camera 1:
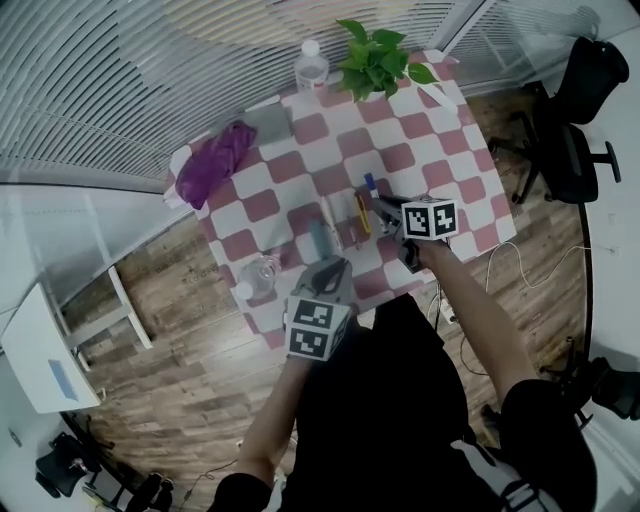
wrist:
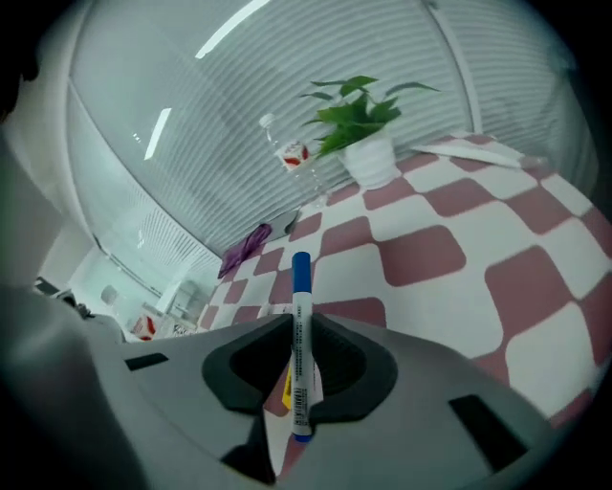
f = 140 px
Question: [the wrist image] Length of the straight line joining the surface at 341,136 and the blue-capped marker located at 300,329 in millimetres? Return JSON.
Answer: {"estimate_mm": 253}

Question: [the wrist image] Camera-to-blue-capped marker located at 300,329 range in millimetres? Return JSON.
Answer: {"estimate_mm": 107}

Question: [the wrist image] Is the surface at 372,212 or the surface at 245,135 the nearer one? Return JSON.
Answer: {"estimate": "surface at 372,212"}

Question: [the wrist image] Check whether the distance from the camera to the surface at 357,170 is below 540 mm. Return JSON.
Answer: {"estimate": true}

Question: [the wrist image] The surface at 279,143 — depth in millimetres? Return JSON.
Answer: {"estimate_mm": 250}

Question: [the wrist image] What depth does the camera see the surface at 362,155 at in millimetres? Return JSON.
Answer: {"estimate_mm": 200}

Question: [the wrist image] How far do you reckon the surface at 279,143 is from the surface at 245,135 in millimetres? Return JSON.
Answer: {"estimate_mm": 164}

